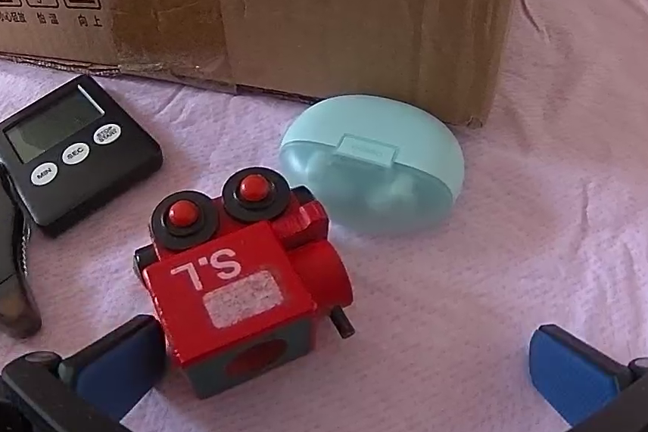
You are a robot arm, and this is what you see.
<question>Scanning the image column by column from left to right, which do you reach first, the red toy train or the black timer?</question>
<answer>The black timer.</answer>
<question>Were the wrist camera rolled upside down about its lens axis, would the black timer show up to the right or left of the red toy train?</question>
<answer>Right.</answer>
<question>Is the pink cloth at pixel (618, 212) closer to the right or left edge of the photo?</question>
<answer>Right.</answer>
